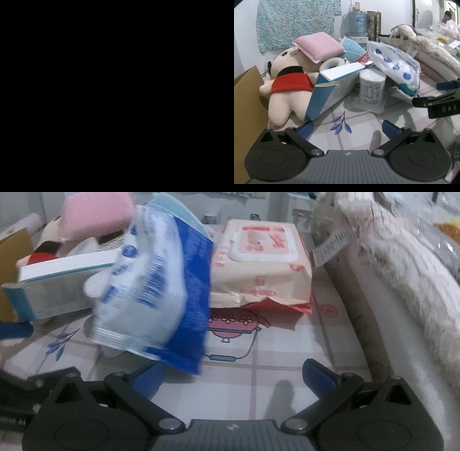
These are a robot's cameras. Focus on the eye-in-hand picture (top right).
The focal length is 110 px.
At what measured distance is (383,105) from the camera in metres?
0.190

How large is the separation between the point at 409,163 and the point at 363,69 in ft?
0.538

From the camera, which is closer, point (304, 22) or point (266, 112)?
point (266, 112)

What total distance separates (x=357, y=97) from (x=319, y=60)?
3.97 inches

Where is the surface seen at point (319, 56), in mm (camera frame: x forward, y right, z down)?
(181, -51, -72)

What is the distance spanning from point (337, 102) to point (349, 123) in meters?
0.055

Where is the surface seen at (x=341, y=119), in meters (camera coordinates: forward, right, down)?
(0.175, -0.011, 0.038)

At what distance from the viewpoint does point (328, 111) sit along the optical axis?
0.189 m

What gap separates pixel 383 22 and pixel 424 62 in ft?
5.341

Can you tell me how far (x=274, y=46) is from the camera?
1.198 meters

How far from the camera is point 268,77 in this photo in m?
0.205

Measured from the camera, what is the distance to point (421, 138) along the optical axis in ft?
0.220

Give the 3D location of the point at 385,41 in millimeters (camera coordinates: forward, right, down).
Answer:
(477, 190, -280)

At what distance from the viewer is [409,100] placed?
0.649 feet

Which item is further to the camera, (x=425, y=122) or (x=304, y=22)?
(x=304, y=22)

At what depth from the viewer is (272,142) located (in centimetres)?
5.9

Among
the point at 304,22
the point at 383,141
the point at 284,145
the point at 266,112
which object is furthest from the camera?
the point at 304,22

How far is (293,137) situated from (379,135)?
0.388 ft

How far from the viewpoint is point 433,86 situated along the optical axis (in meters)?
0.238

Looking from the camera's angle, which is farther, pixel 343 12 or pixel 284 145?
pixel 343 12

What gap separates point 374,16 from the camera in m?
1.232

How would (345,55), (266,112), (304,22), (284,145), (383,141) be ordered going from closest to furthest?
(284,145)
(383,141)
(266,112)
(345,55)
(304,22)

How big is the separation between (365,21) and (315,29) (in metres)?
0.729
